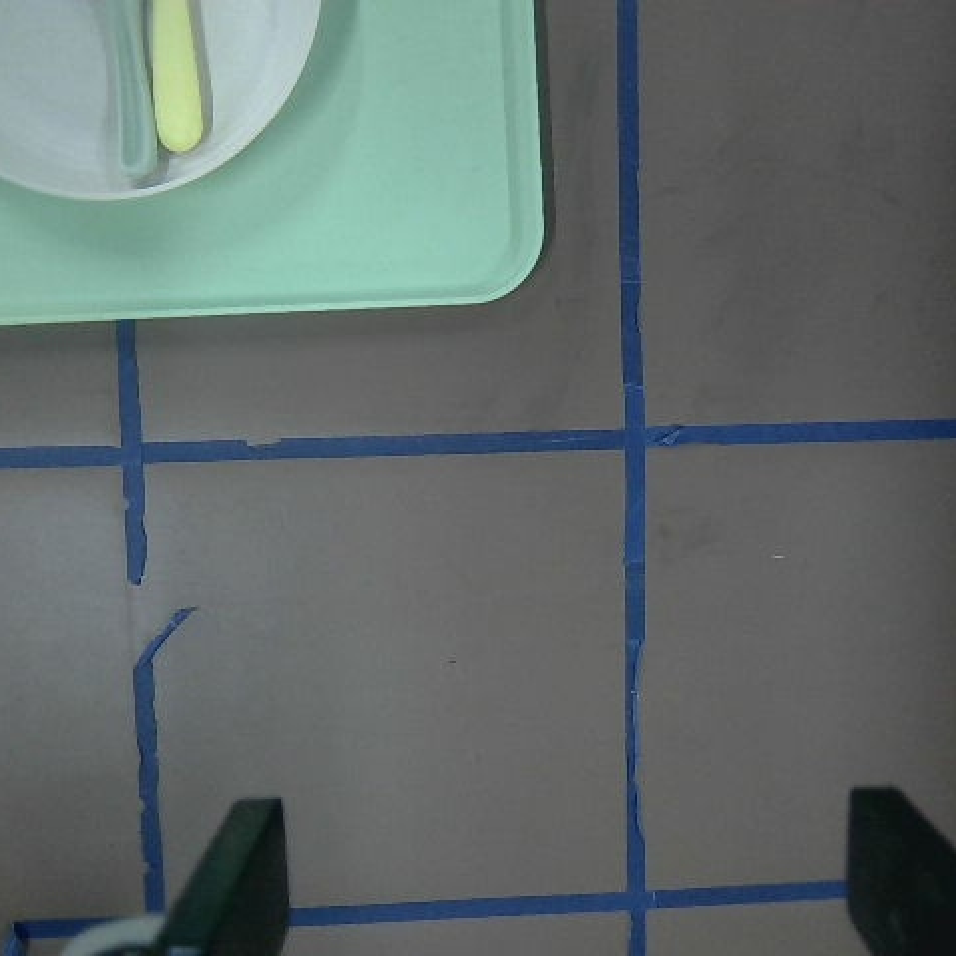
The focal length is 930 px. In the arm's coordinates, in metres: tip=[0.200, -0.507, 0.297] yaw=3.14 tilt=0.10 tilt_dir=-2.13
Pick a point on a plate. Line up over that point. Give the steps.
Plate: at (6, 78)
Spot straight below the gripper: (489, 589)
Error right in the image ≈ -0.218 m
Error up in the image ≈ 0.246 m
Image right, in the arm's axes = (cos(yaw), sin(yaw)) = (cos(3.14), sin(3.14)) = (-1.000, 0.002)
Image up, in the arm's axes = (-sin(yaw), cos(yaw)) = (-0.002, -1.000)
Move = error right × image right + error up × image up = -0.218 × (-1.000, 0.002) + 0.246 × (-0.002, -1.000) = (0.218, -0.246) m
New position = tip + move = (0.200, -0.507) + (0.218, -0.246) = (0.418, -0.753) m
Distance to move = √(0.218² + (-0.246)²) = 0.329 m
Lined up before moving (within 0.02 m)? 0.329 ≥ 0.02, so no
